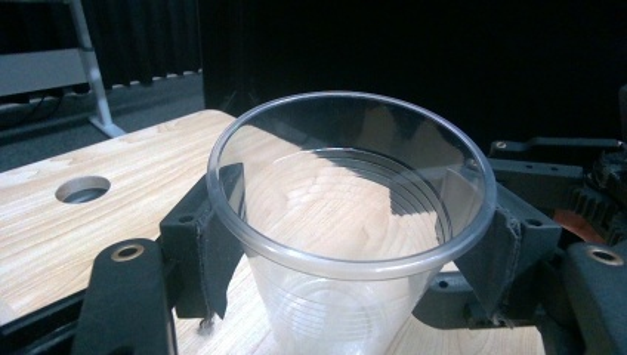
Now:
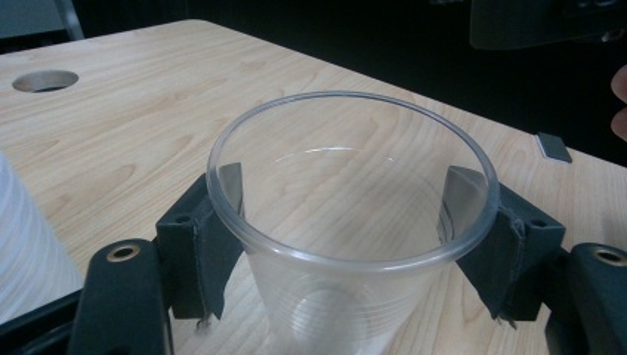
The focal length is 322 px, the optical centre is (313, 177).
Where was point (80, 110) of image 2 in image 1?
[112, 223]
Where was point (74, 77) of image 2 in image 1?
[107, 182]
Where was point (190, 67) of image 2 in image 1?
[206, 169]
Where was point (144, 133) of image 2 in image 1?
hidden
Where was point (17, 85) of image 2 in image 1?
[58, 193]
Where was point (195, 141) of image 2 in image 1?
hidden
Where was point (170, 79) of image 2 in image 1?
[189, 184]
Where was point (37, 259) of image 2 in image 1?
out of view
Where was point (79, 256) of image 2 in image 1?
out of view
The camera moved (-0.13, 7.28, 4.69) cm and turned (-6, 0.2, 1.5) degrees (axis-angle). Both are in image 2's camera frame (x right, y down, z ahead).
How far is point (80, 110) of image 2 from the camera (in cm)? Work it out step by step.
In image 1: (112, 223)
Lens distortion: small
Corrected for the turn = (112, 223) rotated by (6, -0.2, -1.5) degrees = (113, 194)
Shift in y = 194 - 110 = 84 px
Pixels from centre = 194 - 177 = 17 px
Depth = (focal length × move down - pixels from centre × move ahead) / shift = (322 × 7.28 - 17 × 4.69) / 84 = (2344.16 - 79.73) / 84 = 2264.43 / 84 = 27.0 cm
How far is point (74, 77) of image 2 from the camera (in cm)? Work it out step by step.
In image 1: (107, 182)
Lens distortion: small
Corrected for the turn = (107, 182) rotated by (6, -0.2, -1.5) degrees = (105, 154)
Shift in y = 154 - 77 = 77 px
Pixels from centre = 154 - 177 = -23 px
Depth = (focal length × move down - pixels from centre × move ahead) / shift = (322 × 7.28 - (-23) × 4.69) / 77 = (2344.16 - (-107.87)) / 77 = 2452.03 / 77 = 31.8 cm
